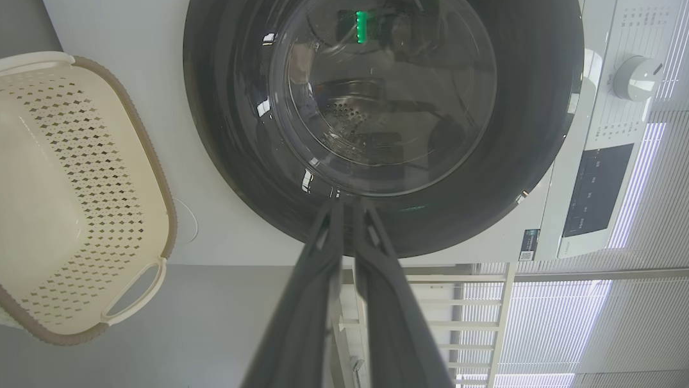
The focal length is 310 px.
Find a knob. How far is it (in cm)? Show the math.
Location: (634, 76)
Endpoints: (632, 101), (642, 56)
Span in pixels = sqrt((642 - 632)^2 + (101 - 56)^2) = 46 px
True span ≈ 5.4 cm
Distance = focal length * true span / span in pixels = 310 * 5.4 / 46 = 36.4 cm
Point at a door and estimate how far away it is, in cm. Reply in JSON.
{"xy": [229, 118], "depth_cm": 40.4}
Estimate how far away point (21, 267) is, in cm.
37.5
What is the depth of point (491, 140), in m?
0.41
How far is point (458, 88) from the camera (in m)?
0.40
